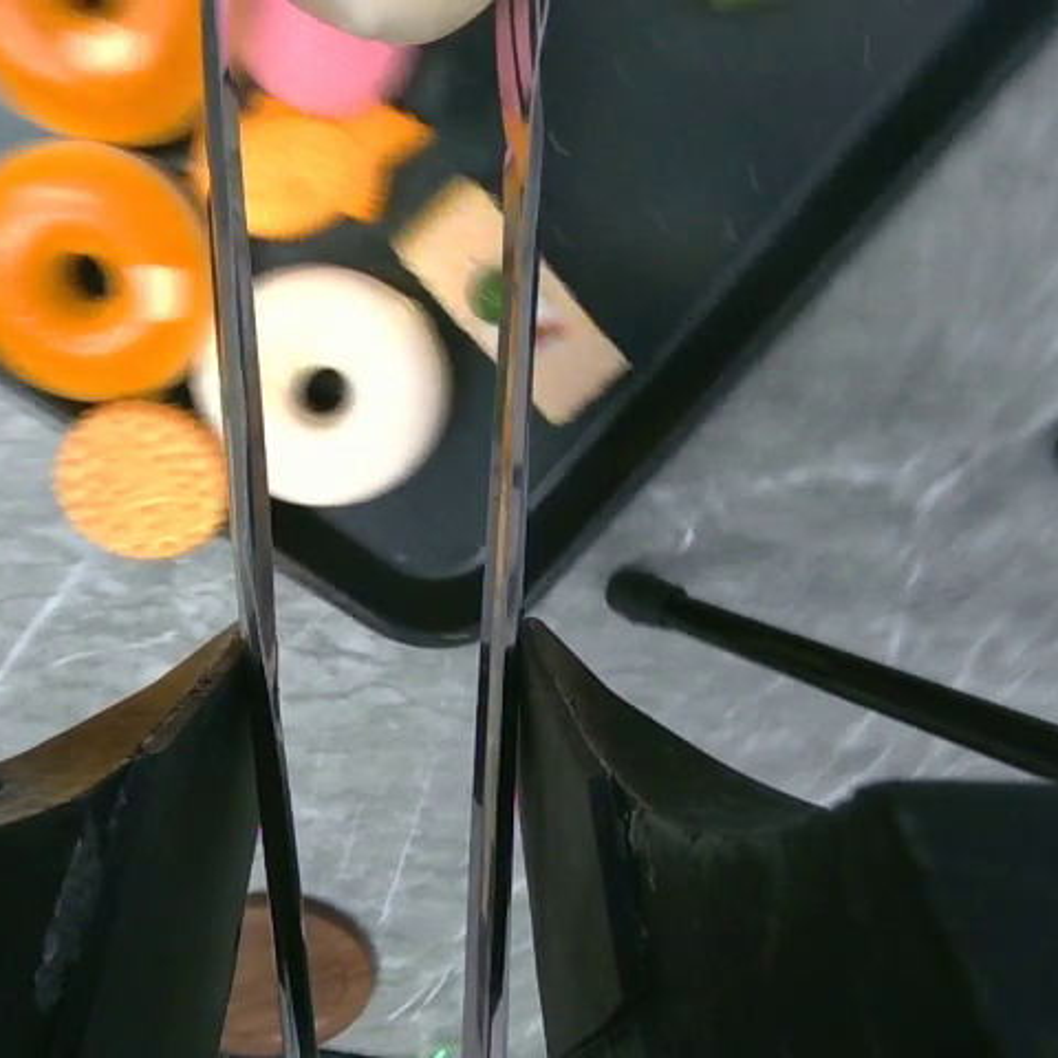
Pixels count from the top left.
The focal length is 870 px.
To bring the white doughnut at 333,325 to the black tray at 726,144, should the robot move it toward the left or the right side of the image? Right.
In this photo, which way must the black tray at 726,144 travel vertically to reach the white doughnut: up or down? Down.
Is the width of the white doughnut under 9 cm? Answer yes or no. Yes.
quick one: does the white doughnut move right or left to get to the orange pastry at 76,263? Left.
